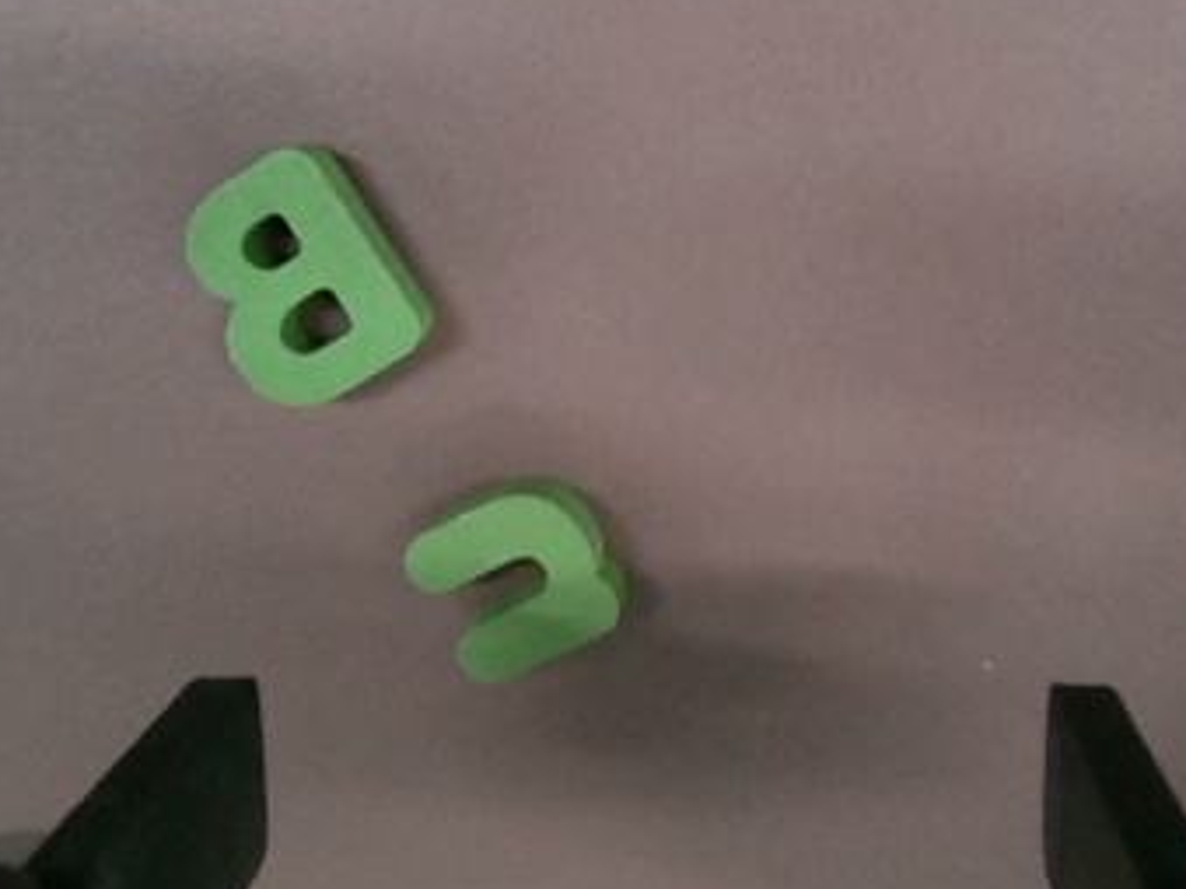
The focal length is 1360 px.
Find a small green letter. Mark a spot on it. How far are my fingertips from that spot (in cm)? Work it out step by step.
Where the fingertips would meet: pixel (653, 762), depth ≈ 16.4 cm
Small green letter: pixel (575, 589), depth ≈ 18.1 cm
Forward = object depth - fingertip depth = 18.1 - 16.4 = 1.7 cm
Right of the fingertips ≈ -1.2 cm
Down from the fingertips ≈ -1.7 cm
Total distance = √(forward² + right² + down²) = √(1.7² + (-1.2)² + (-1.7)²) = 2.7 cm
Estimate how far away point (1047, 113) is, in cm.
17.6
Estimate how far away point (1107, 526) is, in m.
0.184
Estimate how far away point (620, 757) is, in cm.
19.4
